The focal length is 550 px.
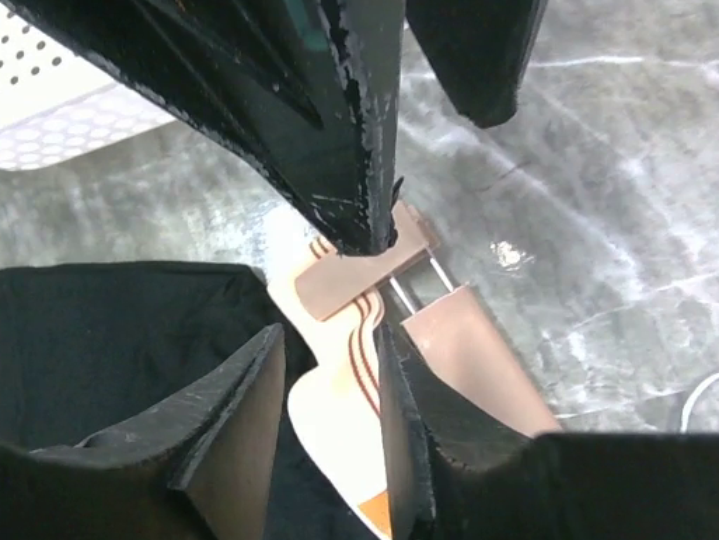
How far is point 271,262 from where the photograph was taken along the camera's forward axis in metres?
0.228

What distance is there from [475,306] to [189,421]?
0.463ft

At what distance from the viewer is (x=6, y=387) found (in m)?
0.244

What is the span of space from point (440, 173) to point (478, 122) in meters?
0.088

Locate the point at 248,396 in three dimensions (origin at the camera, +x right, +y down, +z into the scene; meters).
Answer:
(-0.021, 0.023, 0.102)

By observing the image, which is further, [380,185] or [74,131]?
[74,131]

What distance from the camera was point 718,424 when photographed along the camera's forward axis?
196mm

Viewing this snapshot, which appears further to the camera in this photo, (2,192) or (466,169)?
(2,192)

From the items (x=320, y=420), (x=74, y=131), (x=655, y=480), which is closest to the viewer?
(x=655, y=480)

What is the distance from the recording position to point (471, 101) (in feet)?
0.423

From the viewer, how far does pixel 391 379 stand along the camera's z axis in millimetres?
109

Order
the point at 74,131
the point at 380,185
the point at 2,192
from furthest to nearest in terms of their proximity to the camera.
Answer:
the point at 2,192 → the point at 74,131 → the point at 380,185

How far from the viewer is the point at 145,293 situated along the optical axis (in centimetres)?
23.4

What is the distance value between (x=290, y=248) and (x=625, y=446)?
199 millimetres

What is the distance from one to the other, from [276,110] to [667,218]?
17.2 cm

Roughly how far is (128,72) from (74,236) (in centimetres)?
19.0

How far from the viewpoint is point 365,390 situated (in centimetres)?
18.0

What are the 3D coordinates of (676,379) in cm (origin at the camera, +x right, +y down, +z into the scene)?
(11.4, 3.9, 19.9)

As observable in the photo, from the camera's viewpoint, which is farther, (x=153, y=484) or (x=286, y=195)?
(x=286, y=195)

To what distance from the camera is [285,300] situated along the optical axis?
220 mm

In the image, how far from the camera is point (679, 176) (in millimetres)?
204

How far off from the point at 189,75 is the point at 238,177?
14.8cm

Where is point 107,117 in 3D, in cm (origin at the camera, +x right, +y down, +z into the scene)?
(-9.2, -5.6, 19.7)
